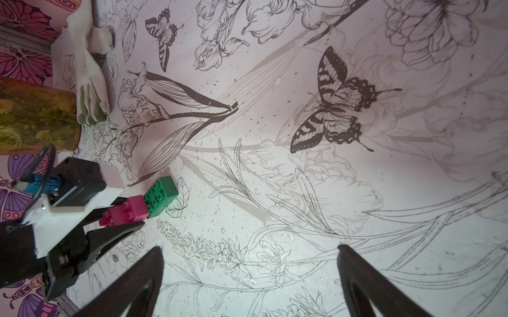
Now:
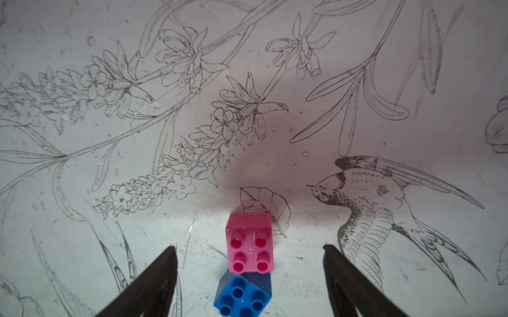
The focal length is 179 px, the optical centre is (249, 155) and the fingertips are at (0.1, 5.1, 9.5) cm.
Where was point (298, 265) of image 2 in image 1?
out of view
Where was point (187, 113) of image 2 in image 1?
[272, 296]
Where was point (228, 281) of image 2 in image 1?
out of view
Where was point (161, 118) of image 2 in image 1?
[255, 291]
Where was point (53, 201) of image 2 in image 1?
[193, 304]
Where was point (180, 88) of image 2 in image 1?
[269, 279]
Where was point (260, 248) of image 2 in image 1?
out of view
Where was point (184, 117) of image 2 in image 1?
[270, 298]
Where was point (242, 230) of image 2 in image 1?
out of view
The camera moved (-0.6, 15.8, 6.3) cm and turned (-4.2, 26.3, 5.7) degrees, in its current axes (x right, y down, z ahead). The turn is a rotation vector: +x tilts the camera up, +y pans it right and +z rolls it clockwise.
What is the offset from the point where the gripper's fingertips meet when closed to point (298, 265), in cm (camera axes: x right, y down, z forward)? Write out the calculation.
Same point in image 1: out of view, so can't triangulate
Depth: about 14.4 cm
Right of the camera: about 3.9 cm
Down from the camera: about 8.3 cm
From the fingertips = (right, down, depth) - fingertips = (3.9, 8.3, 14.4) - (0.1, 5.1, 9.5) = (3.8, 3.2, 4.9) cm
Would closing now pinch that exact spot? no
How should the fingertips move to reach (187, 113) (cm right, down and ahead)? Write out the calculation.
Same point in image 1: (272, 296)
Lens distortion: small, but non-square pixels can throw off triangulation
Depth: about 13.3 cm
Right of the camera: about -4.6 cm
Down from the camera: about -2.9 cm
From the fingertips = (right, down, depth) - fingertips = (-4.6, -2.9, 13.3) - (0.1, 5.1, 9.5) = (-4.7, -8.0, 3.8) cm
Would closing now pinch that exact spot? no
